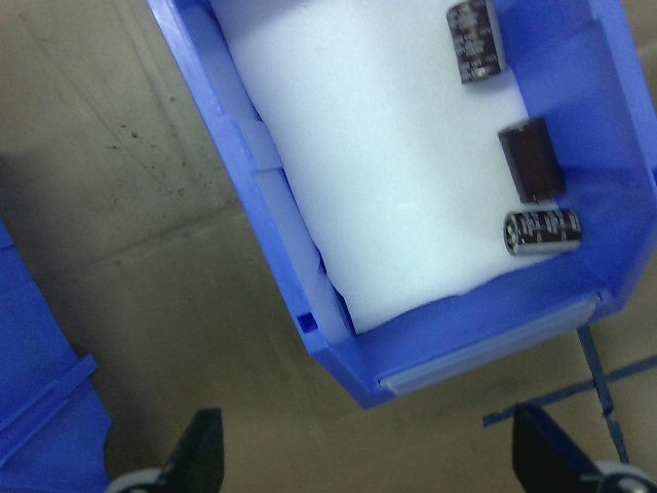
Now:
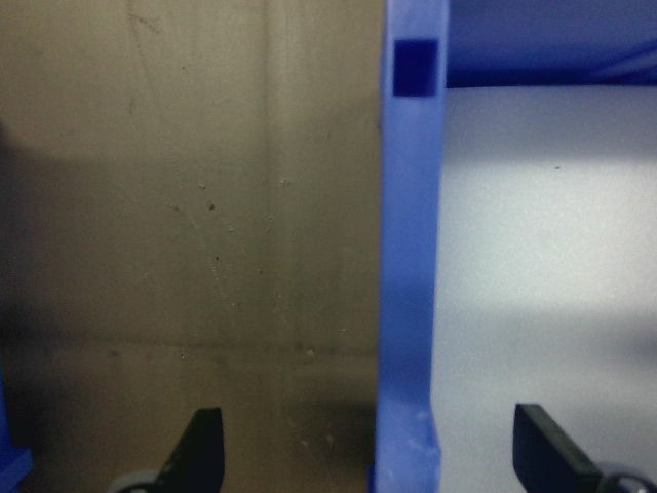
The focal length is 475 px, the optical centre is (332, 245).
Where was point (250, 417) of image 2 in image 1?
[221, 264]
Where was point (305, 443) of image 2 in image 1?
[263, 265]
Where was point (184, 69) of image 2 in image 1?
[81, 57]
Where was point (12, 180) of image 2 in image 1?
[7, 176]
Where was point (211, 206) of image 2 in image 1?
[135, 135]
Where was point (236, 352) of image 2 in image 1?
[192, 224]
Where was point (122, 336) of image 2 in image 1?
[118, 248]
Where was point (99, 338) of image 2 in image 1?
[103, 256]
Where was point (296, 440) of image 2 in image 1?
[256, 266]
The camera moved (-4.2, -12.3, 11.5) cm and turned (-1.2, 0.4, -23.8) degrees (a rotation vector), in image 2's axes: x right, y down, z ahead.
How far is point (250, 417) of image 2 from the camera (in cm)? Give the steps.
Same point in image 1: (221, 264)
Lens distortion: small
Without the rotation = (221, 264) rotated by (1.2, -0.4, 23.8) degrees = (221, 207)
Shift in y = 207 - 417 = -210 px
Pixels from centre = 207 - 245 = -38 px
Depth = (focal length * move down - pixels from centre * move ahead) / shift = (475 * (-12.3) - (-38) * 11.5) / (-210) = (-5842.5 - (-437)) / (-210) = -5405.5 / (-210) = 25.7 cm
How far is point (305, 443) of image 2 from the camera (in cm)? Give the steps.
Same point in image 1: (263, 265)
Lens distortion: small
Without the rotation = (263, 265) rotated by (1.2, -0.4, 23.8) degrees = (260, 225)
Shift in y = 225 - 443 = -218 px
Pixels from centre = 225 - 245 = -20 px
Depth = (focal length * move down - pixels from centre * move ahead) / shift = (475 * (-12.3) - (-20) * 11.5) / (-218) = (-5842.5 - (-230)) / (-218) = -5612.5 / (-218) = 25.7 cm
